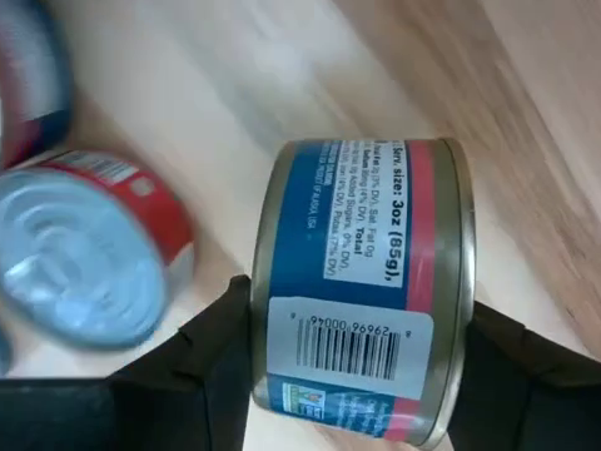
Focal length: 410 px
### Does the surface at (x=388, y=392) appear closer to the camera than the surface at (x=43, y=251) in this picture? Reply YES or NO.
YES

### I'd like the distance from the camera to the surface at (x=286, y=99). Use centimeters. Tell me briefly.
About 15.6 cm.

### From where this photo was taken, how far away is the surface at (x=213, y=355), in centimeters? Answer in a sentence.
It's about 6.5 cm away.

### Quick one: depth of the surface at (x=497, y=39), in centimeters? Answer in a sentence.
It's roughly 13.7 cm from the lens.

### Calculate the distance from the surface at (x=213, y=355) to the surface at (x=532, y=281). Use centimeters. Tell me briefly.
Somewhere around 15.6 cm.

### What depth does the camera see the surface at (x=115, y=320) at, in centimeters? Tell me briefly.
Looks like 17.6 cm.

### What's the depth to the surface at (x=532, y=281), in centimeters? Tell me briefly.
17.2 cm, roughly.

